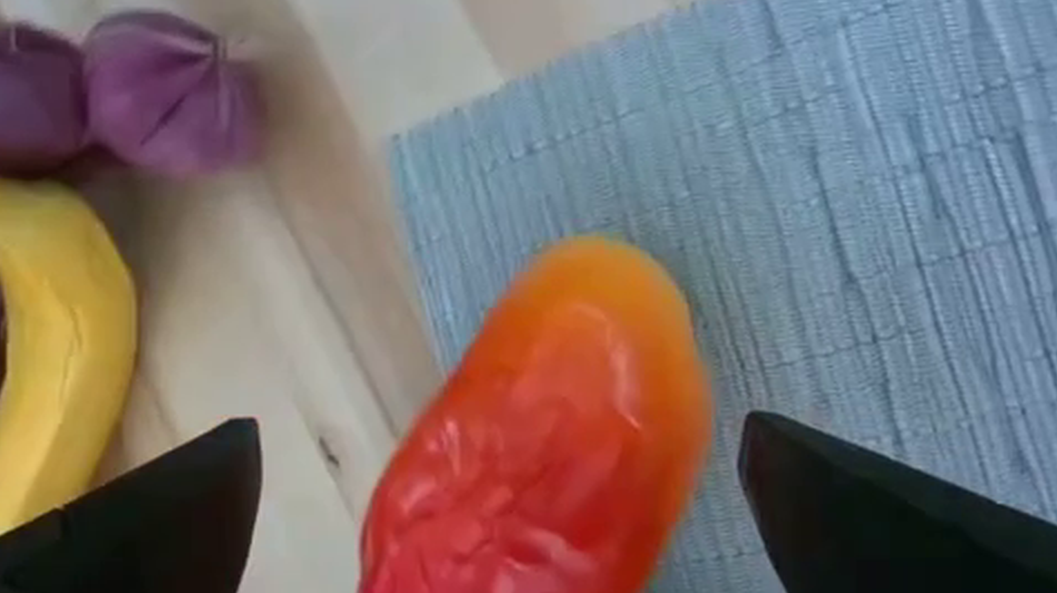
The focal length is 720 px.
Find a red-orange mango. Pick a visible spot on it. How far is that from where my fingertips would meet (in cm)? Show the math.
Where the fingertips would meet: pixel (499, 450), depth ≈ 11.0 cm
Red-orange mango: pixel (536, 482), depth ≈ 14.4 cm
Ahead = object depth − fingertip depth = 14.4 − 11.0 = 3.4 cm
Right of the fingertips ≈ 1.1 cm
Down from the fingertips ≈ 1.2 cm
Straight-line distance = √(ahead² + right² + down²) = √(3.4² + 1.1² + 1.2²) = 3.8 cm
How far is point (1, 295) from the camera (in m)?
0.222
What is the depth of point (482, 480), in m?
0.148
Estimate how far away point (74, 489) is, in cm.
24.5
